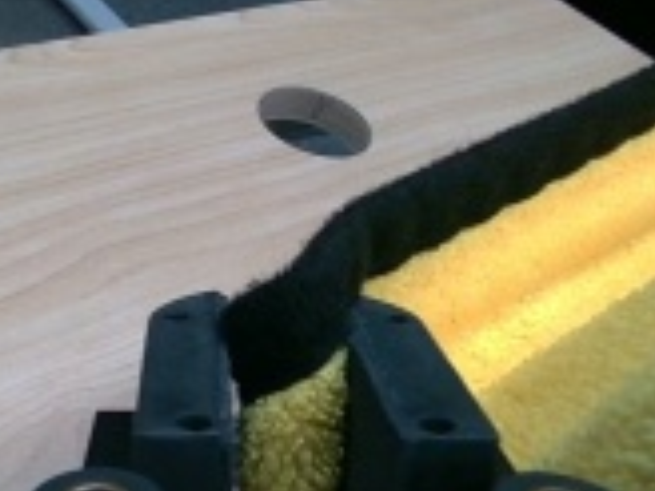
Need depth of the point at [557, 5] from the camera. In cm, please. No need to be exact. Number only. 55
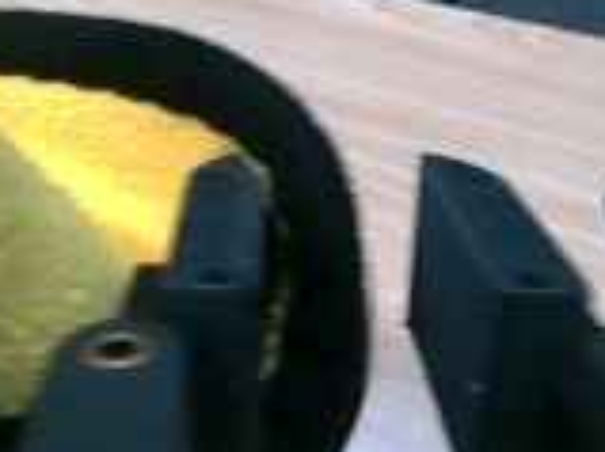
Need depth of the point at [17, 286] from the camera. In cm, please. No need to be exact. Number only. 8
